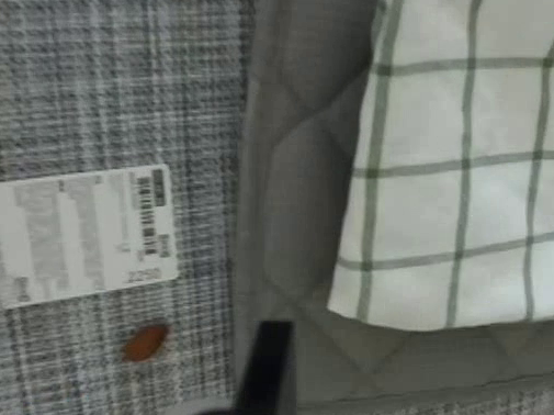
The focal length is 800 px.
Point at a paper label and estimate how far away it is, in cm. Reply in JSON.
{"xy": [80, 235], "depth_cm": 27.2}
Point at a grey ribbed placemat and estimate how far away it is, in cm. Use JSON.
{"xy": [33, 60], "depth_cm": 24.7}
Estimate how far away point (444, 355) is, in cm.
34.6
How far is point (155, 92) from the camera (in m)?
0.266
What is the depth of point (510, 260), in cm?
31.1
